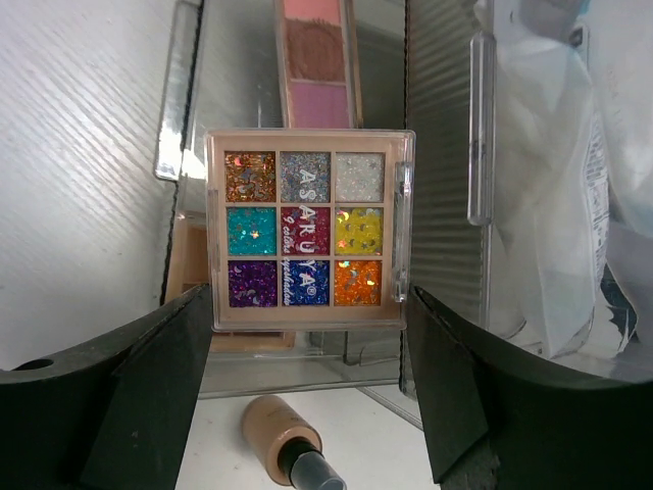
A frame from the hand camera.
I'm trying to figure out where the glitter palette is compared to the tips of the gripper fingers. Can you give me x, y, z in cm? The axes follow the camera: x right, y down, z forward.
[-0.1, -2.4, -0.4]
